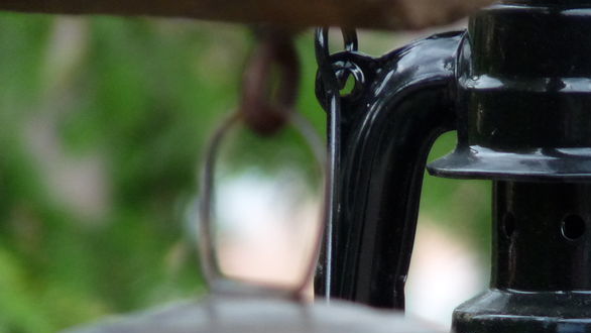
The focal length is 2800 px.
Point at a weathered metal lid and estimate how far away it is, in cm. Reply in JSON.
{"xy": [252, 330], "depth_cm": 44.8}
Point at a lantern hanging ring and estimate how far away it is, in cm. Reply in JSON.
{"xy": [210, 201], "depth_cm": 45.1}
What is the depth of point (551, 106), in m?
0.63
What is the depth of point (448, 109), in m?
0.67
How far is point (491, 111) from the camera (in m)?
0.64
